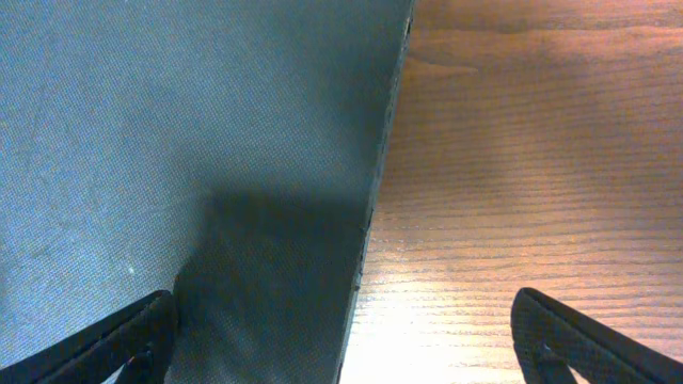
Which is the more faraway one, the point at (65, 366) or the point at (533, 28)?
the point at (533, 28)

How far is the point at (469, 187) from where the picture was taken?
7.1 inches

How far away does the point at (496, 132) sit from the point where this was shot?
7.1 inches

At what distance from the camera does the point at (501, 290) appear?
6.8 inches

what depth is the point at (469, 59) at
7.3 inches

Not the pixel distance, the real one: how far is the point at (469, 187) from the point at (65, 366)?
6.7 inches

